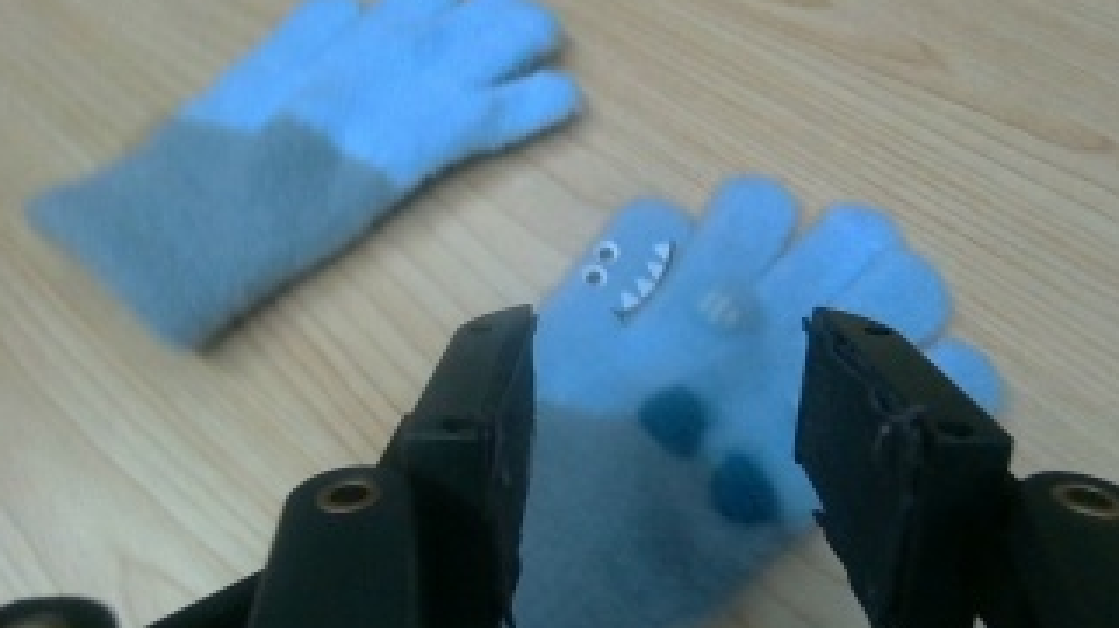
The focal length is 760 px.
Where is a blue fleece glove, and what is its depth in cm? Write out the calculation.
Pixel: (388, 88)
Edges: (92, 271), (532, 1)
Apparent size = √((532 - 92)² + (271 - 1)²) = 516 px
Physical size ≈ 12.5 cm
Depth = focal length · physical size / apparent size = 760 · 12.5 / 516 = 18.4 cm
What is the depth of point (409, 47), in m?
0.199
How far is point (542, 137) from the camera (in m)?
0.198
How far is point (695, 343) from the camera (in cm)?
16.8
